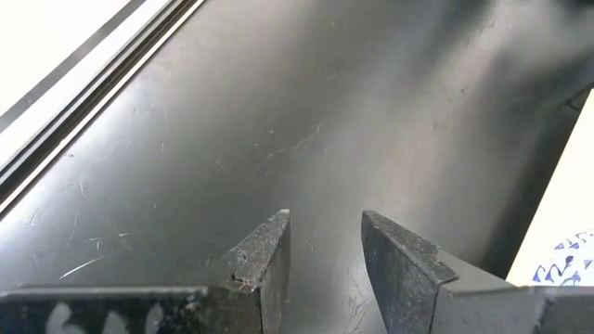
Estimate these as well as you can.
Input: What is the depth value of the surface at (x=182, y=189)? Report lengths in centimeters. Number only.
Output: 35.6
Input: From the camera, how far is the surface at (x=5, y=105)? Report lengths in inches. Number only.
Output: 15.0
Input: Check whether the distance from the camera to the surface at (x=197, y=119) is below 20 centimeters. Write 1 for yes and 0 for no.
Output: 0
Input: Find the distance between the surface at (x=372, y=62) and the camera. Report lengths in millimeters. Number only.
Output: 420
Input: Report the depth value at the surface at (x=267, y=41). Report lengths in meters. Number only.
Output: 0.432
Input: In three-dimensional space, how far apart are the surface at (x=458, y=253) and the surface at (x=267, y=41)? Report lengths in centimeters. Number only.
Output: 37.1
